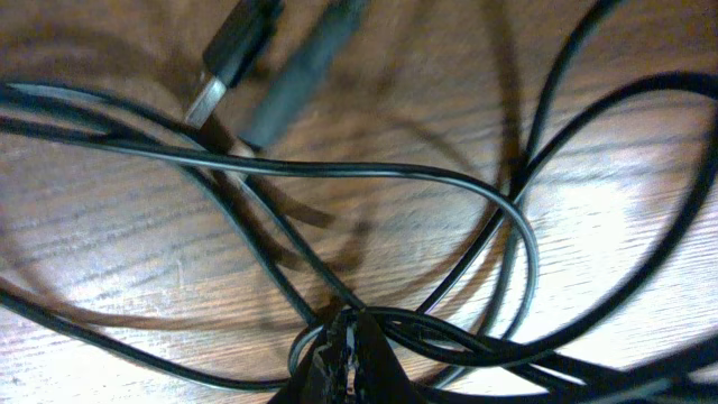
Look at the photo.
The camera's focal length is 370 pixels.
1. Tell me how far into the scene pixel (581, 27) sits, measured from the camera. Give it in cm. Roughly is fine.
11 cm
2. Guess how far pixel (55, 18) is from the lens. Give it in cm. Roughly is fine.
9 cm
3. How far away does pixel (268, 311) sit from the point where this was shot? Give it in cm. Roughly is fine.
12 cm
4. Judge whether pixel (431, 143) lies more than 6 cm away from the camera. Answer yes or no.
yes
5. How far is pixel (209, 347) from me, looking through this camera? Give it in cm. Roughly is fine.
12 cm
